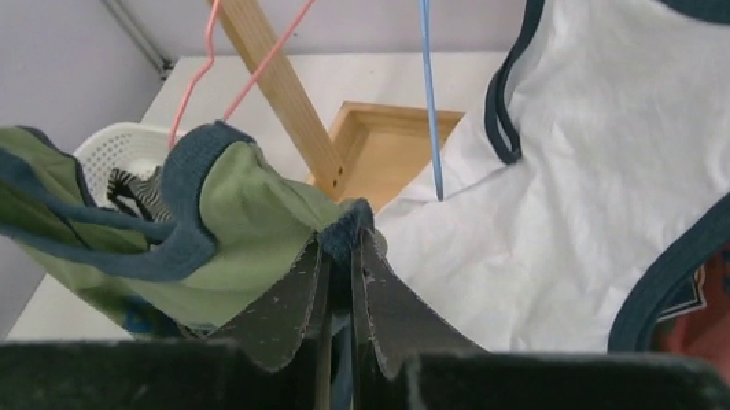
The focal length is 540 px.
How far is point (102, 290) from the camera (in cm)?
30.9
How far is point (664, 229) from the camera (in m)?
0.325
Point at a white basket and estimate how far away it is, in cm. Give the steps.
Position in the image: (133, 147)
Edge pixels: (105, 127), (138, 175)
Size in pixels = sqrt((138 - 105)^2 + (175 - 127)^2) = 58 px
Real size: about 9.5 cm
Distance = focal length * real size / size in pixels = 540 * 9.5 / 58 = 88.4 cm
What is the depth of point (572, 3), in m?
0.427
